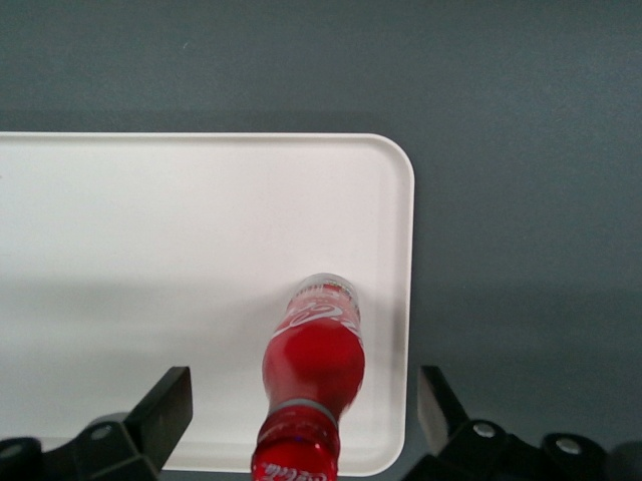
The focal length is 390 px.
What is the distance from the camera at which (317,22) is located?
0.282 m

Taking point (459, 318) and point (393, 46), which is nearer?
point (393, 46)

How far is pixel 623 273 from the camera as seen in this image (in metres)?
0.297

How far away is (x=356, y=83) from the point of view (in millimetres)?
286

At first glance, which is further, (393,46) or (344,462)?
(344,462)

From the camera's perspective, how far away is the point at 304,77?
0.287 meters

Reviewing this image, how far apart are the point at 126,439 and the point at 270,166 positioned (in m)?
0.220

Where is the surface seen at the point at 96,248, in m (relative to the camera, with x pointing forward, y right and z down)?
(0.302, -0.180, 0.006)

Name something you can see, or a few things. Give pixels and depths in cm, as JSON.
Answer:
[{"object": "coke bottle", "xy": [313, 387], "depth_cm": 16.3}]

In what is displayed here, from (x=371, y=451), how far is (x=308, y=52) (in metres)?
0.317

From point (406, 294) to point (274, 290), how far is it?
0.102m

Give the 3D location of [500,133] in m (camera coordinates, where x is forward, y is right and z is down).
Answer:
(0.288, 0.130, -0.080)

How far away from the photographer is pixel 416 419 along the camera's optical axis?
1.036 feet

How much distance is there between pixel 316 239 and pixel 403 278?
73 mm

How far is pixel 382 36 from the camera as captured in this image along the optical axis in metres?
0.282

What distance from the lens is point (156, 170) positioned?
294mm

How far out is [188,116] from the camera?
292mm
